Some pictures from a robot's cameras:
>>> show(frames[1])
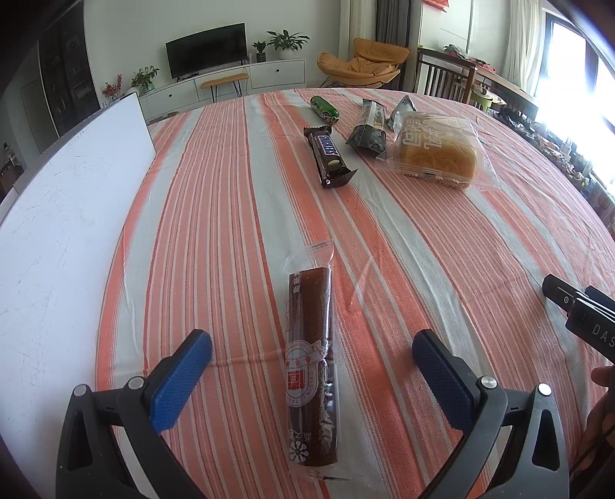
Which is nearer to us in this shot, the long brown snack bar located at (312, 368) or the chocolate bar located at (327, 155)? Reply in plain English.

The long brown snack bar, by the look of it.

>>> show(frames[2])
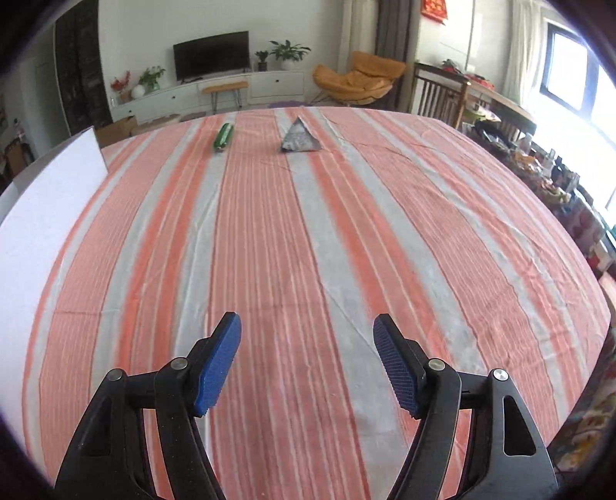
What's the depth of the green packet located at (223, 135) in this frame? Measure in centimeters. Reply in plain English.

Roughly 32.5 cm.

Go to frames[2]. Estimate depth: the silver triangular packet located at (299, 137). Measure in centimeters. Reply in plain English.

About 31.2 cm.

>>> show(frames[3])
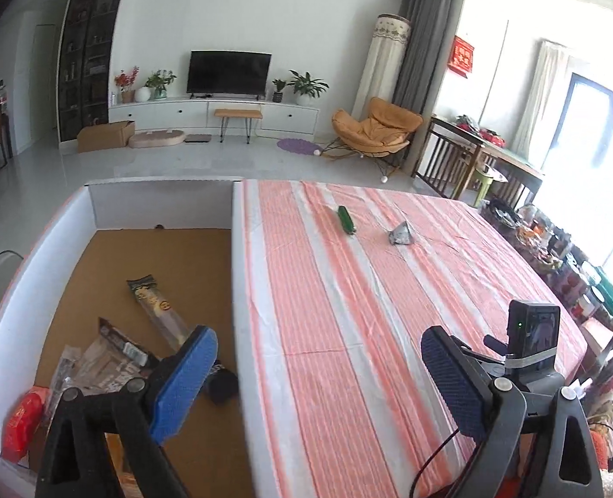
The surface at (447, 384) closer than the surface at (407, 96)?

yep

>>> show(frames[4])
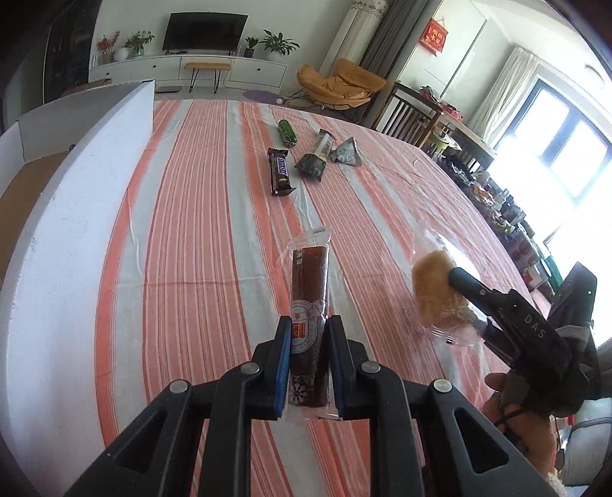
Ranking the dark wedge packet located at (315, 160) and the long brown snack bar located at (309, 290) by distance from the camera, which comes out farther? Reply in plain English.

The dark wedge packet, by depth.

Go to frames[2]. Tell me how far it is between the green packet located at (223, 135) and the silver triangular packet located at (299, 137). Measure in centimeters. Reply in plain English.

I'd say 12.2 cm.

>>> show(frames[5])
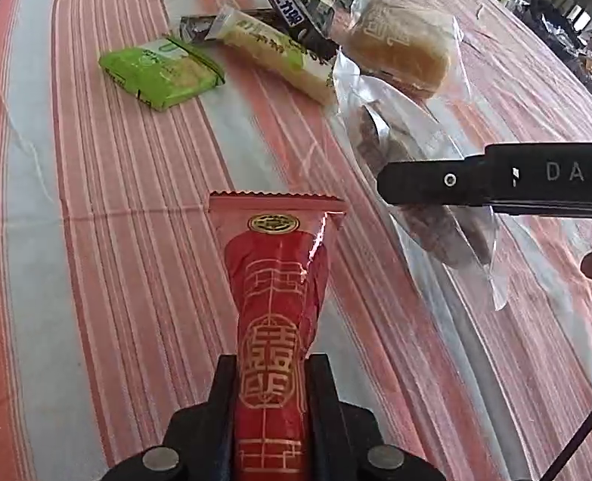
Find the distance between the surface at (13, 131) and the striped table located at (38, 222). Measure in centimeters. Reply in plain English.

5.9 cm or so.

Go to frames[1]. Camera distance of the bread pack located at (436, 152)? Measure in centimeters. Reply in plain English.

It's roughly 16.1 cm from the lens.

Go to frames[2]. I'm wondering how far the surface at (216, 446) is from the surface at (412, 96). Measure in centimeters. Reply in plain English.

About 256.3 cm apart.

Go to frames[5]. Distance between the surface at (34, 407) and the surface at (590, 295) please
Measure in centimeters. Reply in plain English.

Approximately 35.8 cm.

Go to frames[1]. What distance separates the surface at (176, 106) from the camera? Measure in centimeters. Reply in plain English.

It's about 178.5 cm away.

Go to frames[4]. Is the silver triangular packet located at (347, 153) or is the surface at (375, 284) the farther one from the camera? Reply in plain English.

The silver triangular packet located at (347, 153) is the more distant one.

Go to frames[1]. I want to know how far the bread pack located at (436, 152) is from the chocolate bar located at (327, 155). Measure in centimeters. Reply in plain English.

About 9.3 cm, straight-line.

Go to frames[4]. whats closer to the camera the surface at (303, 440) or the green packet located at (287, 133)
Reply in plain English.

The surface at (303, 440), by the look of it.

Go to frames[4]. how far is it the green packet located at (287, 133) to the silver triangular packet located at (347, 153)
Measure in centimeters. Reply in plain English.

About 11.0 cm, straight-line.

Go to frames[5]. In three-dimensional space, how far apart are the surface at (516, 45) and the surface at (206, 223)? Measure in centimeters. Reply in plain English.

Straight line: 62.2 cm.

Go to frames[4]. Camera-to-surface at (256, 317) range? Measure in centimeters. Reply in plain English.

Looks like 18.1 cm.

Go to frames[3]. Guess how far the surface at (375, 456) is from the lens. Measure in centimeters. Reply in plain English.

The camera is 21.3 cm from the surface at (375, 456).

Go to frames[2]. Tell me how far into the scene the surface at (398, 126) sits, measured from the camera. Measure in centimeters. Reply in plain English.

It's roughly 44.0 cm from the lens.

